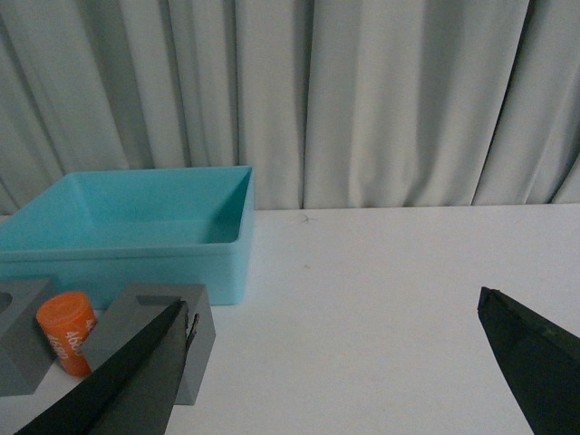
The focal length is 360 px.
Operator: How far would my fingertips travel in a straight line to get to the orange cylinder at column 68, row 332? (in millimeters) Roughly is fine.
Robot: 352 mm
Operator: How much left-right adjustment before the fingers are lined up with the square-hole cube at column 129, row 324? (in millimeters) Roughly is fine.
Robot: 162 mm to the left
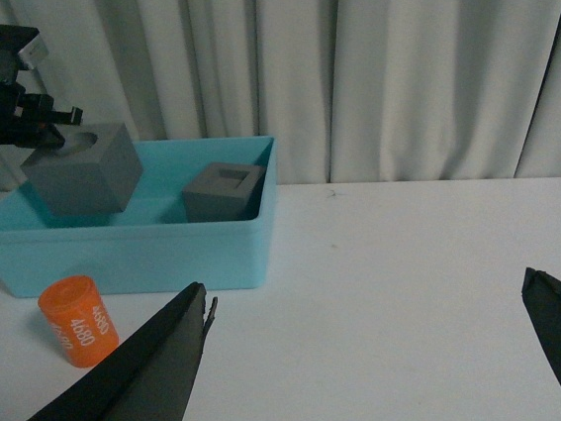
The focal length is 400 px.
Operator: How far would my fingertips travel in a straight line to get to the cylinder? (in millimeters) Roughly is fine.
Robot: 351 mm
